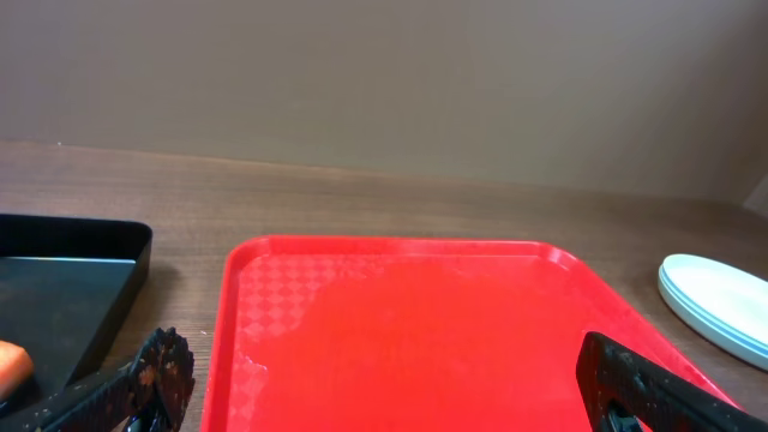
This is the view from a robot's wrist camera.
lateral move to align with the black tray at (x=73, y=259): Left: 27 centimeters
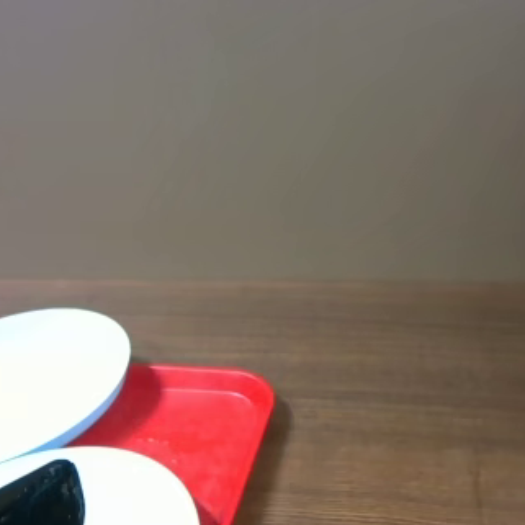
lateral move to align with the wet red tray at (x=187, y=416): Left: 12 centimeters
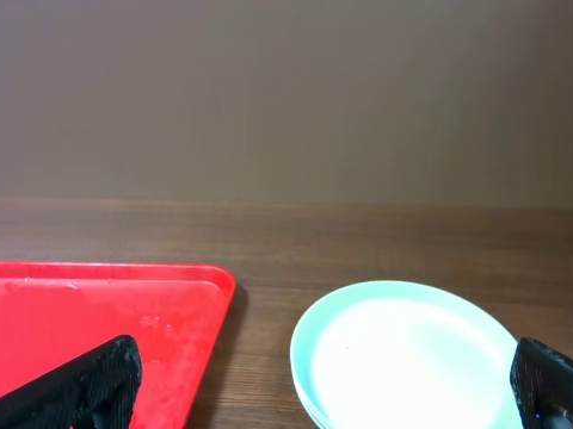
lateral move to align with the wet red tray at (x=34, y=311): Left: 29 centimeters
